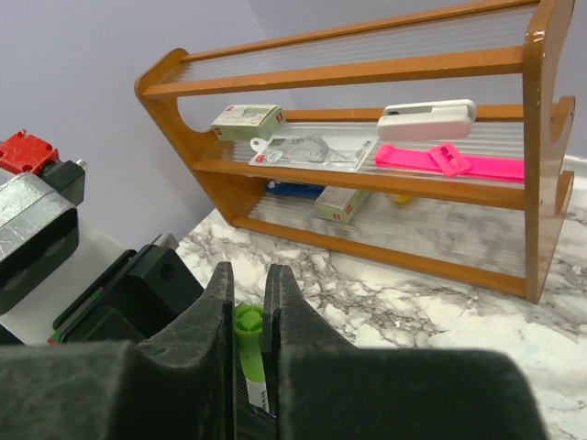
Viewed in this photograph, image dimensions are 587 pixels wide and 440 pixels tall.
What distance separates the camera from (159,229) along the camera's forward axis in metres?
0.782

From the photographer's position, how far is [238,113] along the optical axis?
0.629 meters

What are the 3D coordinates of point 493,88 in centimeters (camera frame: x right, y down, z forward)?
(26.8, -17.6, 54.2)

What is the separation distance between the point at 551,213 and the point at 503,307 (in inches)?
4.66

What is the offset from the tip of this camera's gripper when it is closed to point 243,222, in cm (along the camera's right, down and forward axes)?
(-7.7, -1.5, 56.1)

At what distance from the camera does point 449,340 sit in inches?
17.72

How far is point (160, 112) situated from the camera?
0.567m

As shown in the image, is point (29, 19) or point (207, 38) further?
point (207, 38)

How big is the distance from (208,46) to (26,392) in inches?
31.88

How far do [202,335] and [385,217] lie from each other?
1.821 feet

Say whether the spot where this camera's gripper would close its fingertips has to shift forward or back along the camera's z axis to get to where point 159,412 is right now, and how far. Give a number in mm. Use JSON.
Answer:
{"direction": "back", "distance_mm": 105}

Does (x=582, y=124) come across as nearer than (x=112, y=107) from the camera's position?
Yes

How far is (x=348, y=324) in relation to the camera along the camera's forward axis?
51.2 cm

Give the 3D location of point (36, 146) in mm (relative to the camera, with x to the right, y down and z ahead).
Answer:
(-108, -31, 161)

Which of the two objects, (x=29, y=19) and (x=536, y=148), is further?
(x=29, y=19)

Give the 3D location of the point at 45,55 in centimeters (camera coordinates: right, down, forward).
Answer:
(-37.3, -24.8, 57.8)

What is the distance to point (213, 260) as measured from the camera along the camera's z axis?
0.701 meters

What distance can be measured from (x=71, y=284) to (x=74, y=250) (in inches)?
0.62

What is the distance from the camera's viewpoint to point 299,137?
0.566 metres

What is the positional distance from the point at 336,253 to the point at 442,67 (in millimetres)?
352

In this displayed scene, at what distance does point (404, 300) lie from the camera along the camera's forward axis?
0.506 m

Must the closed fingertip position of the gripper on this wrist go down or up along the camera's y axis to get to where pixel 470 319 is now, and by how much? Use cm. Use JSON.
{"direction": "down", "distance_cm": 9.4}

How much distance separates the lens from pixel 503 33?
0.297 m

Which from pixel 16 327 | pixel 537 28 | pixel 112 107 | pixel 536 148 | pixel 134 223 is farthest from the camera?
pixel 134 223

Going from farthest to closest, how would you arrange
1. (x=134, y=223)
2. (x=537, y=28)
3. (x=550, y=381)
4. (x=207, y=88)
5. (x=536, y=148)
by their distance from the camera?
1. (x=134, y=223)
2. (x=207, y=88)
3. (x=550, y=381)
4. (x=536, y=148)
5. (x=537, y=28)

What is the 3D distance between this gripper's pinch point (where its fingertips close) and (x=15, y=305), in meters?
0.100

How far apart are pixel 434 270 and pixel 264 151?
0.278 metres
